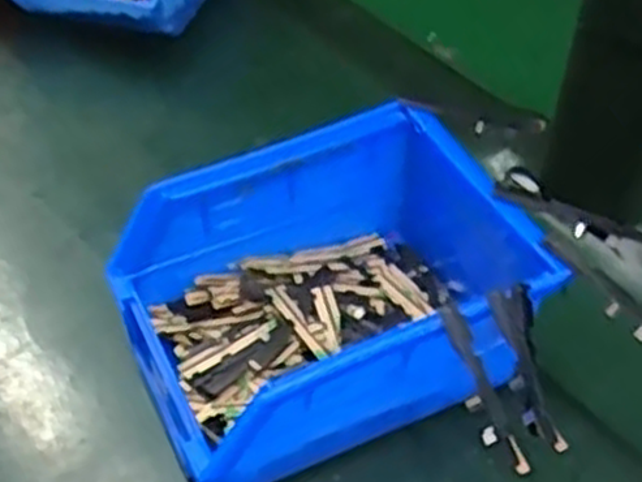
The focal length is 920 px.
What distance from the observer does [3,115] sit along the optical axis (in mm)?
492

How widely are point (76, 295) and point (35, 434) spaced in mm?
73

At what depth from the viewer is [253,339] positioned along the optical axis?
0.354 metres

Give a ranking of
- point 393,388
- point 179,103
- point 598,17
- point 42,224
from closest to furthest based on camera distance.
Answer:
point 393,388 → point 598,17 → point 42,224 → point 179,103

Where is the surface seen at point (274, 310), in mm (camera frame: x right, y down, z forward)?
(-19, 27, 363)

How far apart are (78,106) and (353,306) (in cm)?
21.4

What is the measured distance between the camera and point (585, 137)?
0.393m

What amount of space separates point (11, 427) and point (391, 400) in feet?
0.496

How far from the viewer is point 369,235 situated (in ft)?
1.334

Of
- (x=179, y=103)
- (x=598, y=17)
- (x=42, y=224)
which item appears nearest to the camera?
(x=598, y=17)

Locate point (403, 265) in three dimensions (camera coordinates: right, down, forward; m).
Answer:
(0.035, 0.010, 0.404)

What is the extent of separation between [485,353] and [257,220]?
0.337 ft

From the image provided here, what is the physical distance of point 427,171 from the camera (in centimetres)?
39.0

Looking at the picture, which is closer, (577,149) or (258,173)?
(258,173)

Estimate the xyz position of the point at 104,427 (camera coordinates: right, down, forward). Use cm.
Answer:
(-8.6, 7.4, 36.1)

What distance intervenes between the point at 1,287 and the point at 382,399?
0.184m

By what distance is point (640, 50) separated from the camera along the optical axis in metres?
0.365

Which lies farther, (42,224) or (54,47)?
(54,47)

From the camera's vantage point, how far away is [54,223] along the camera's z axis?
43.3cm

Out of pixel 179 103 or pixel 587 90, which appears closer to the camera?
pixel 587 90

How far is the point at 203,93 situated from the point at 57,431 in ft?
0.686

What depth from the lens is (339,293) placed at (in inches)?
14.88

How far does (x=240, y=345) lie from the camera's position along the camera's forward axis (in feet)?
1.158
